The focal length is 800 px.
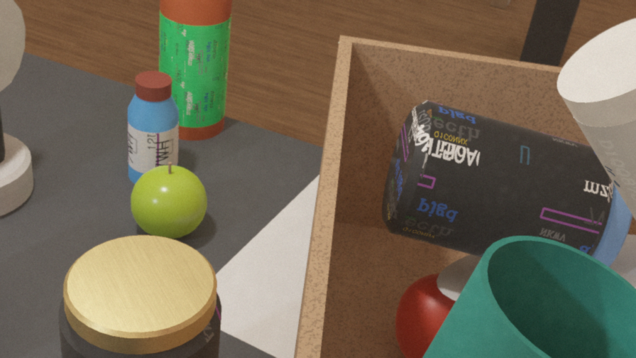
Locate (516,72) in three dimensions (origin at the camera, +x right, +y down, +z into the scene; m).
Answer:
(0.148, -0.079, 0.600)

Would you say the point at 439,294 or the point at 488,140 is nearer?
the point at 488,140

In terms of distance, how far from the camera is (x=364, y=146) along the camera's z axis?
64.6cm

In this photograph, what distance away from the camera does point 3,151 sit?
0.65m

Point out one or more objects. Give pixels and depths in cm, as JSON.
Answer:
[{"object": "bottle", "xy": [152, 124], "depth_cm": 66.7}, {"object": "jar", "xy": [140, 302], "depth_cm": 39.9}]

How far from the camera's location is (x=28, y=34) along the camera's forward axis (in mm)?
2651

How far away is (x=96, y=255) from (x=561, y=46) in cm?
262.4

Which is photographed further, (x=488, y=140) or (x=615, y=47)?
(x=488, y=140)

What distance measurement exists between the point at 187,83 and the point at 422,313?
1.097ft

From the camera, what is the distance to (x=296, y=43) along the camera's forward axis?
2.84m

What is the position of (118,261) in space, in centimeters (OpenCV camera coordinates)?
(-10.5, 4.3, 42.2)

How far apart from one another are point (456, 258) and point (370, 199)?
8.6 centimetres

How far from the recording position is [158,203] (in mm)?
615

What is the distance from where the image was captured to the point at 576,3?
2.72m

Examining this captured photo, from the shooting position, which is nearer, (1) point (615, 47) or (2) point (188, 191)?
(1) point (615, 47)

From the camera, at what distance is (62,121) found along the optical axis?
776 millimetres

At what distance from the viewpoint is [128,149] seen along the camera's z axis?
0.69m

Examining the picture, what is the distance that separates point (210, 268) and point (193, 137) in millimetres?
363
